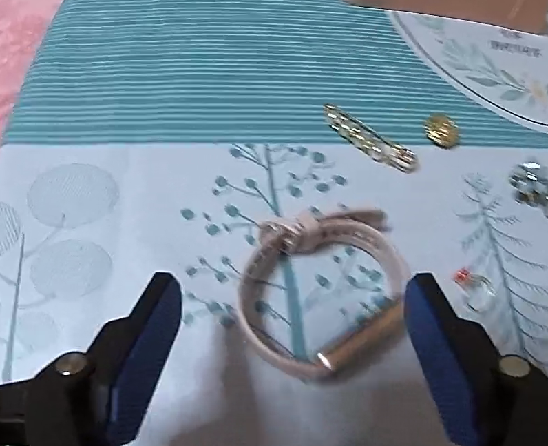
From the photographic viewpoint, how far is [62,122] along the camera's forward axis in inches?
7.54

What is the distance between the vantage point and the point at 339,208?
185 millimetres

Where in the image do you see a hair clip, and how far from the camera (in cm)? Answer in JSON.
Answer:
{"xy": [370, 138], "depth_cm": 20.3}

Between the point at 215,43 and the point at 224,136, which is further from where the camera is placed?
the point at 215,43

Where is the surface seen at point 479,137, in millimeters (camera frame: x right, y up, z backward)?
(114, 45, -213)

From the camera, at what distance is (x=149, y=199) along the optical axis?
0.584 feet

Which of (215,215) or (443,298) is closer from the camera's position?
(443,298)

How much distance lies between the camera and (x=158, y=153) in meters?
0.19

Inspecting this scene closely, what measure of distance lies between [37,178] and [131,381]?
0.443ft

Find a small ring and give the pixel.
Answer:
[473, 289]

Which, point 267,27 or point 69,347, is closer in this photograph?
point 69,347

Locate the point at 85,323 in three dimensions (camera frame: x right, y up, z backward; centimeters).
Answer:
(-7.4, -4.1, -15.1)

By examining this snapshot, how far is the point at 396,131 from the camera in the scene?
0.21 m

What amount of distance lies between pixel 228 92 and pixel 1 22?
0.39 m

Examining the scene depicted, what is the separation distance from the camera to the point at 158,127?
0.20 metres

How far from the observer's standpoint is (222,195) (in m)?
0.18

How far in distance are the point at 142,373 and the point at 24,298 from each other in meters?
0.10

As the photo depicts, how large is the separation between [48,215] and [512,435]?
183 millimetres

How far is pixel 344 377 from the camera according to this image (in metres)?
0.15

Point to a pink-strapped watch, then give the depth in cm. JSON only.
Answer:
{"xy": [321, 286], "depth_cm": 16.9}

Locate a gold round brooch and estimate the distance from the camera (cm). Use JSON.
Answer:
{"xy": [442, 129], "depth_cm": 20.7}
